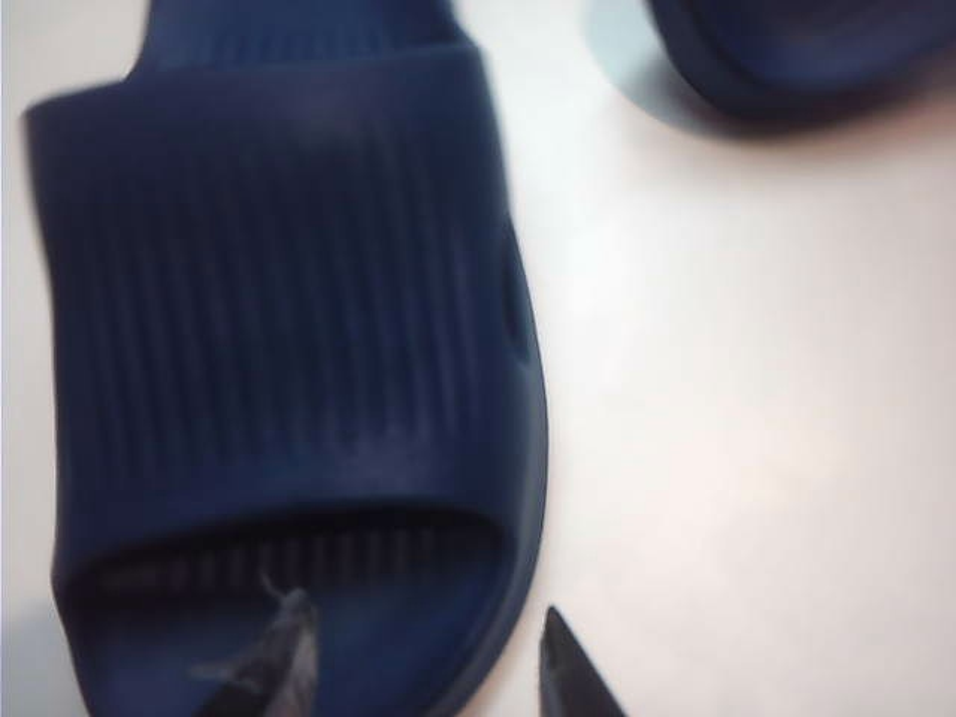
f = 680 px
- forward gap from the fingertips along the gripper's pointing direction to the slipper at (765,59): 17.2 centimeters.
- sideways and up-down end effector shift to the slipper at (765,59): 9.5 centimeters right; 5.8 centimeters up.
